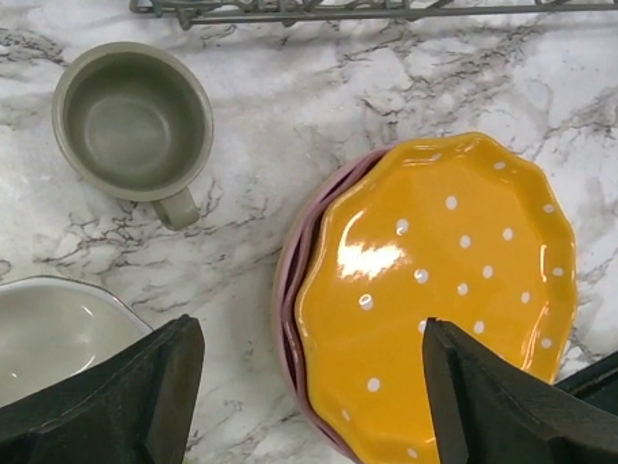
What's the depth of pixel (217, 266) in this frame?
0.306 m.

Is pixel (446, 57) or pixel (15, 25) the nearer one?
Pixel (15, 25).

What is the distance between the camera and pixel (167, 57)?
0.240 m.

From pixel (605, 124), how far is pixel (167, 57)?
0.356 m.

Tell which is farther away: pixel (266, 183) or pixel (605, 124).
Pixel (605, 124).

